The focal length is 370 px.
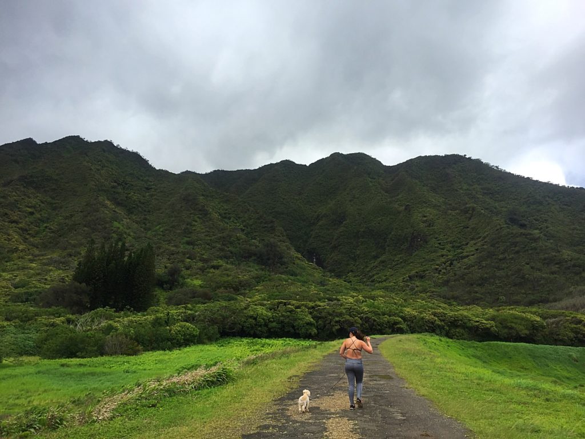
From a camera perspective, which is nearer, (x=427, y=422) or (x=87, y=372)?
(x=427, y=422)

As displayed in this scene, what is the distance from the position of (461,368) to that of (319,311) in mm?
25123

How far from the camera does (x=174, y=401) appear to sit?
10.6m

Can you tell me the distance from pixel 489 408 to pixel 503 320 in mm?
44687

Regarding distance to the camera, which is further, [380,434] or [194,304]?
[194,304]

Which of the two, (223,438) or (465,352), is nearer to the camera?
(223,438)

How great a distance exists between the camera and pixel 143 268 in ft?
181

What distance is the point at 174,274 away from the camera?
72438 mm

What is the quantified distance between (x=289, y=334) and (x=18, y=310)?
92.5ft

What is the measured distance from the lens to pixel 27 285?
5662 cm

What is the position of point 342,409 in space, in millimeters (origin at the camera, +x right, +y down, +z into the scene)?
(1269, 4821, 9477)

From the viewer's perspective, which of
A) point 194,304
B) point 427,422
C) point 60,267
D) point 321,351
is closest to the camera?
point 427,422

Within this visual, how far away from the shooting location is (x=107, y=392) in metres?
12.1

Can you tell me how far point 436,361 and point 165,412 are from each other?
1679cm

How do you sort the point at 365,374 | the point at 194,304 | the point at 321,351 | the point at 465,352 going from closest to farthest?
1. the point at 365,374
2. the point at 321,351
3. the point at 465,352
4. the point at 194,304

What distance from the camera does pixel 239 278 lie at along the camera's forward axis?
76.6 meters

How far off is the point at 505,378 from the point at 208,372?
15.2 m

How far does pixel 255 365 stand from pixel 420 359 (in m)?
10.1

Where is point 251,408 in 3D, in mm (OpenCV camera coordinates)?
(-1051, 4859, 9609)

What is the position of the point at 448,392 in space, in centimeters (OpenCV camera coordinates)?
(519, 576, 1245)

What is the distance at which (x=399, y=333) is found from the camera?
4603cm

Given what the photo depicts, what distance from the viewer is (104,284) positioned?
52.3m

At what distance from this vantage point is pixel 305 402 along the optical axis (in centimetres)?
916
